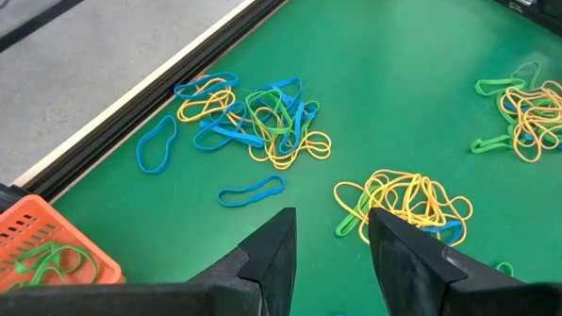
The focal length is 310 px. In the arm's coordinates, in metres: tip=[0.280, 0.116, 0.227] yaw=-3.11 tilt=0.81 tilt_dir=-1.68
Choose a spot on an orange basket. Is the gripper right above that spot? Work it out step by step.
Orange basket: pixel (34, 224)
Where the gripper would land: (283, 284)
Error right in the image ≈ -0.233 m
Error up in the image ≈ 0.044 m
Image right, in the arm's axes = (cos(yaw), sin(yaw)) = (cos(-3.11), sin(-3.11)) = (-1.000, -0.032)
Image up, in the arm's axes = (-sin(yaw), cos(yaw)) = (0.032, -1.000)
Move = error right × image right + error up × image up = -0.233 × (-1.000, -0.032) + 0.044 × (0.032, -1.000) = (0.234, -0.037) m
Target = tip + move = (0.280, 0.116) + (0.234, -0.037) = (0.514, 0.079) m
Distance to move = √(0.234² + (-0.037)²) = 0.237 m
Lined up (within 0.02 m)? 0.237 ≥ 0.02, so no
